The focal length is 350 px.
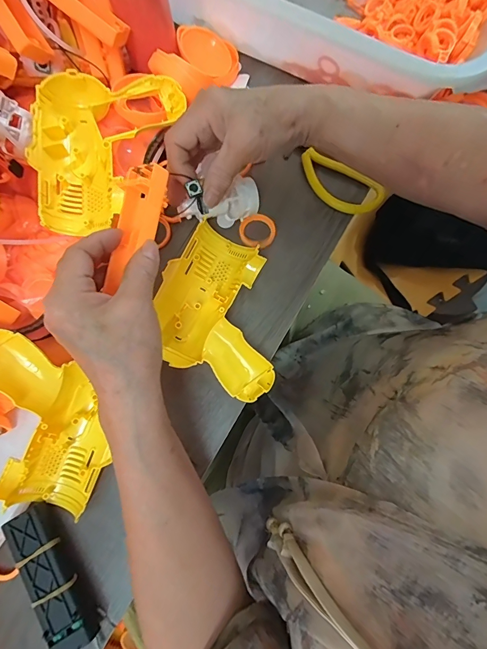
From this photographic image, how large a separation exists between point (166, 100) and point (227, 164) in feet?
0.355

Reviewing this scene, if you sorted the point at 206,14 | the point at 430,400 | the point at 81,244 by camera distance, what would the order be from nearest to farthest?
the point at 430,400
the point at 81,244
the point at 206,14

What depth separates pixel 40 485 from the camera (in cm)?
29.6

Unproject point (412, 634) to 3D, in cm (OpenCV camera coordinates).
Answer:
(6.9, 12.7, 14.1)

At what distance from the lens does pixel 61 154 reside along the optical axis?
0.304 m

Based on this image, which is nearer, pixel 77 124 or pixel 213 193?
pixel 213 193

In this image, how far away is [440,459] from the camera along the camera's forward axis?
6.98 inches

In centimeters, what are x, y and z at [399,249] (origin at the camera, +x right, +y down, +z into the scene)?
(29.2, -14.1, 64.9)

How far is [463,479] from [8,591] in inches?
14.33

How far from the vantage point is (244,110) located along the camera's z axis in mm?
247

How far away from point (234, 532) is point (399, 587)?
302 millimetres

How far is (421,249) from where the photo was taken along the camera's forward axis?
0.642 metres

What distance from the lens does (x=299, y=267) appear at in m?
0.343

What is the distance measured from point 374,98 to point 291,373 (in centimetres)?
29.0

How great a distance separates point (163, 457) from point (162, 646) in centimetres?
11.2

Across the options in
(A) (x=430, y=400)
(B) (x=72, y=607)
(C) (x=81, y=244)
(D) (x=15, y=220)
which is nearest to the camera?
(A) (x=430, y=400)

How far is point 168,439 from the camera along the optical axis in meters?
0.224

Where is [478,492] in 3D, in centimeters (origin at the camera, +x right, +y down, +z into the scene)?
(11.0, 7.9, 16.2)

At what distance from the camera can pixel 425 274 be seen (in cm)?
60.7

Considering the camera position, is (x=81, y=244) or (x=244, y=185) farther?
(x=244, y=185)

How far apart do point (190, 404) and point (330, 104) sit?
0.882 feet

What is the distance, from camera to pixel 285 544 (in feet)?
0.721

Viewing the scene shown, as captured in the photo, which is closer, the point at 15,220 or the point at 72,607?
the point at 72,607
